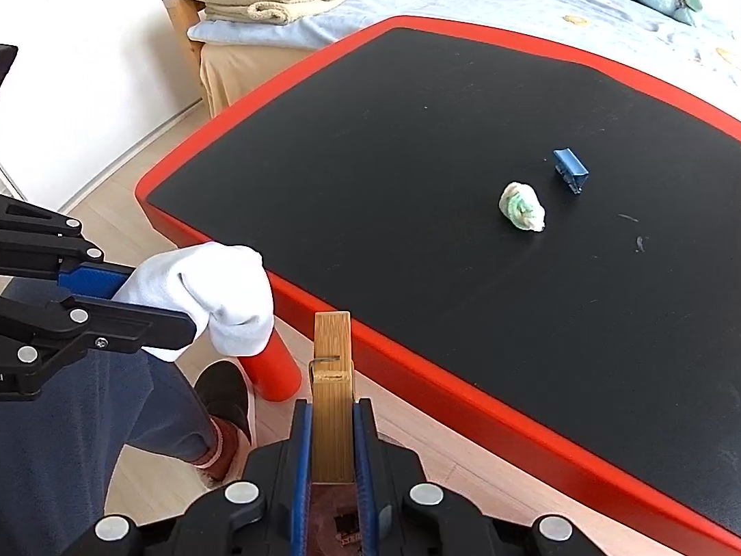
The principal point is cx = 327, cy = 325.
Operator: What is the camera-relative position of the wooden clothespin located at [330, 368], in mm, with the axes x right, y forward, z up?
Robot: (1, 131, -18)
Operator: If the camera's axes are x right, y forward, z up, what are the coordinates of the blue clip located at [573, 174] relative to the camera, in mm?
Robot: (176, 254, 98)
